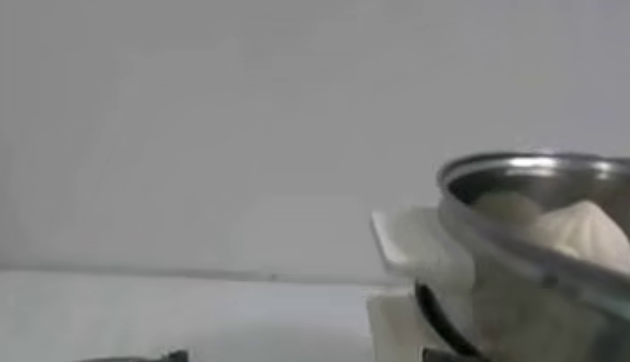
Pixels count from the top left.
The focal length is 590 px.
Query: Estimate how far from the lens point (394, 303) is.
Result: Looks like 37.2 centimeters.
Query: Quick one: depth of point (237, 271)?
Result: About 70.1 centimeters from the camera.
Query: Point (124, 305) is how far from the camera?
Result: Somewhere near 60.5 centimeters.
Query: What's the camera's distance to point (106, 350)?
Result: Looks like 52.1 centimeters.
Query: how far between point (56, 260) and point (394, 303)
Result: It's about 46.6 centimeters.
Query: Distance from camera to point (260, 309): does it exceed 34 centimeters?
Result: yes
